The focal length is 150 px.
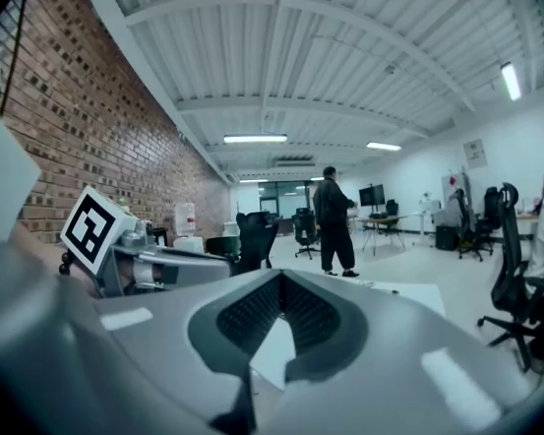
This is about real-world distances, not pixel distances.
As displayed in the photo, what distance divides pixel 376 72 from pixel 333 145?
261.6 centimetres

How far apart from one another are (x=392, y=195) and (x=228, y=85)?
201.44 inches

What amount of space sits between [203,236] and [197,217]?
472 mm

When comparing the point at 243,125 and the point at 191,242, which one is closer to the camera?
the point at 191,242

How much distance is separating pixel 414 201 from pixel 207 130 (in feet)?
18.268

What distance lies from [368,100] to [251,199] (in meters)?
4.012

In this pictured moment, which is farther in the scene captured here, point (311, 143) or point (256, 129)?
point (311, 143)

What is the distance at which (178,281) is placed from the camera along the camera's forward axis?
0.153 m

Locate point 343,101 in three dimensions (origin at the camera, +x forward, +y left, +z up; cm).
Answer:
(191.9, -122.5, 196.4)

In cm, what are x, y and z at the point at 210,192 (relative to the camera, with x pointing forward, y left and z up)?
(360.9, 158.3, 61.3)

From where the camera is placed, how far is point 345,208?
176.7 centimetres

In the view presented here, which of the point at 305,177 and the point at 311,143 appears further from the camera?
the point at 305,177

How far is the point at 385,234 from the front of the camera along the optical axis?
3.882 metres

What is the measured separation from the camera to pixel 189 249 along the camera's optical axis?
1.648 m

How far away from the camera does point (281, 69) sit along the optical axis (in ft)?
4.416

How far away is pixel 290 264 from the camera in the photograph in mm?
2900

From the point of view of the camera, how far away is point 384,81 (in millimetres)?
1287

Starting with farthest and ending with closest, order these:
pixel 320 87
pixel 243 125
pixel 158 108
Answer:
pixel 243 125, pixel 320 87, pixel 158 108

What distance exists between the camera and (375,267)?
2150 millimetres

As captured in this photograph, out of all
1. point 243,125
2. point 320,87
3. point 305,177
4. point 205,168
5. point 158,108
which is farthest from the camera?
point 305,177

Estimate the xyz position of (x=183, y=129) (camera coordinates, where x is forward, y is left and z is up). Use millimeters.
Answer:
(1963, 1461, 1374)

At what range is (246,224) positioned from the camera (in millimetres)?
1262

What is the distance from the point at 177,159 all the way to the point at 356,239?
4668 millimetres
